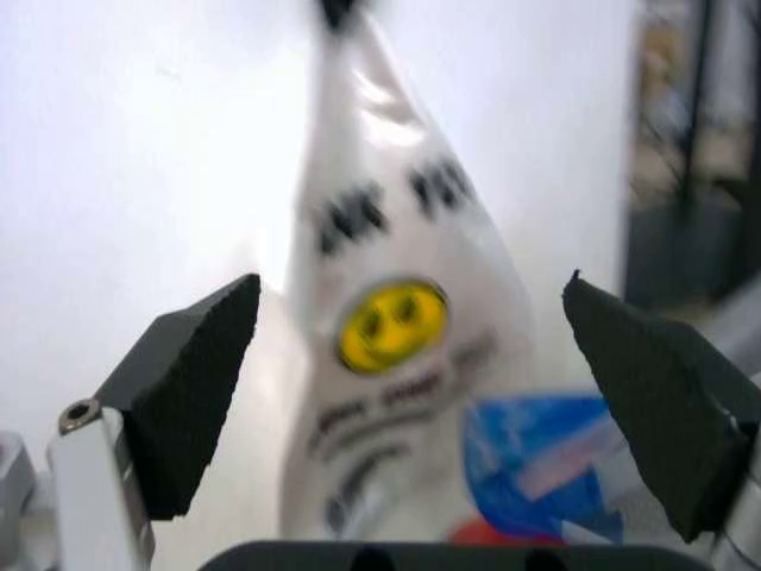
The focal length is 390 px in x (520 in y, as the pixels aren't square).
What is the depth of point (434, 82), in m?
0.37
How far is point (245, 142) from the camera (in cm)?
28.5
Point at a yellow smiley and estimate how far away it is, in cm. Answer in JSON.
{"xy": [397, 320], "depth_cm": 36.9}
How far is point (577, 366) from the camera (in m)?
0.63
